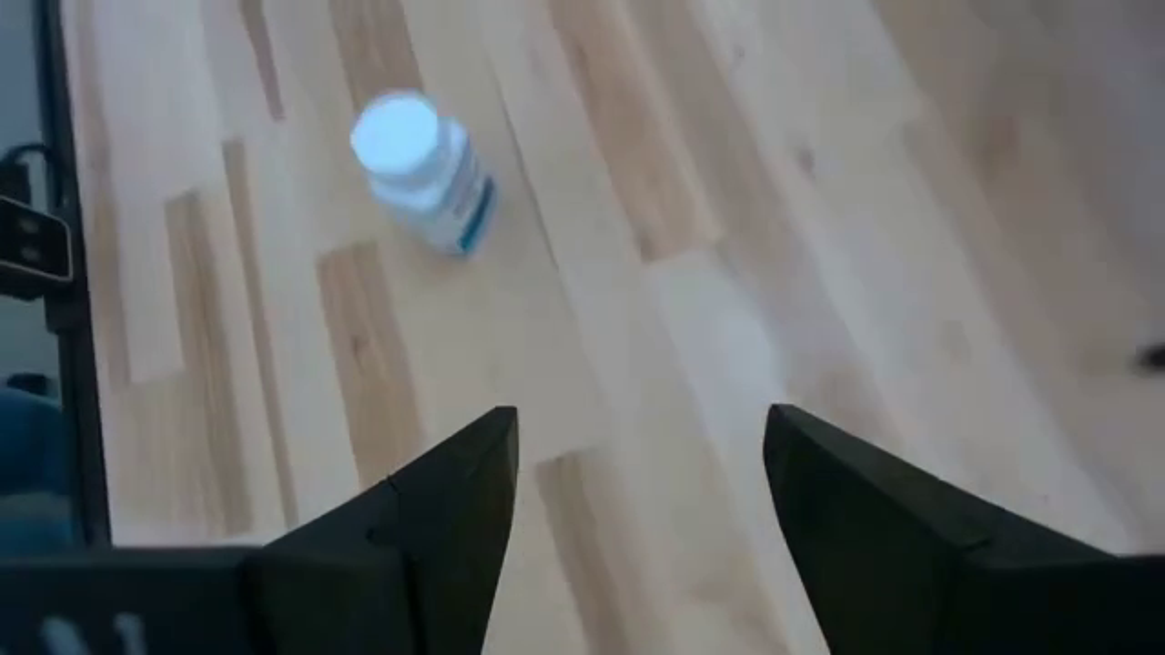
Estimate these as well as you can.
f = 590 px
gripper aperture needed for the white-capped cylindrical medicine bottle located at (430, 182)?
5.2 centimetres
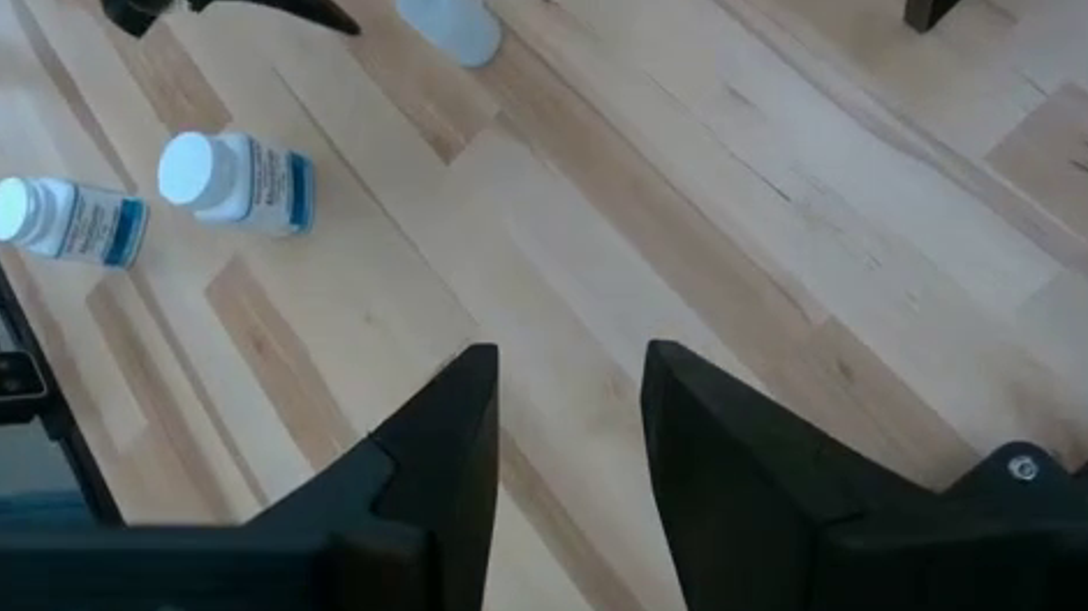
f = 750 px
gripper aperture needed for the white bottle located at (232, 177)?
4.8 centimetres
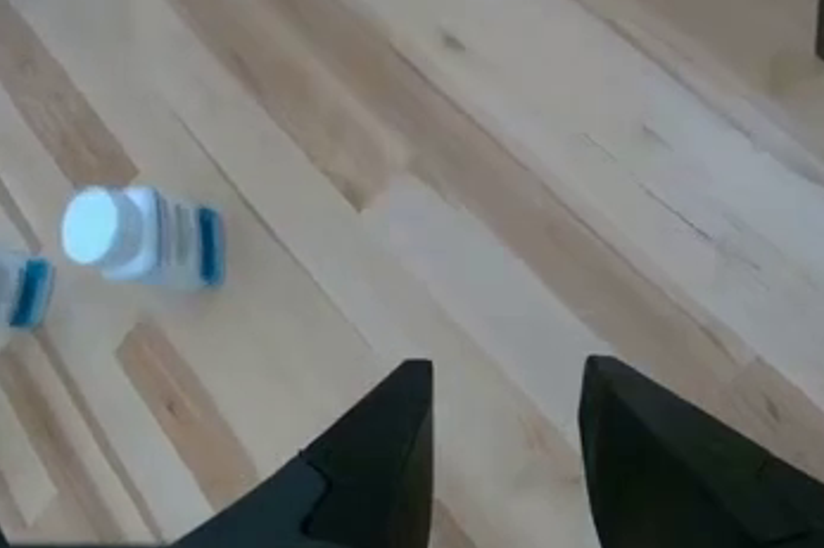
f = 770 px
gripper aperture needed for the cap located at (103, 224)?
4.2 centimetres
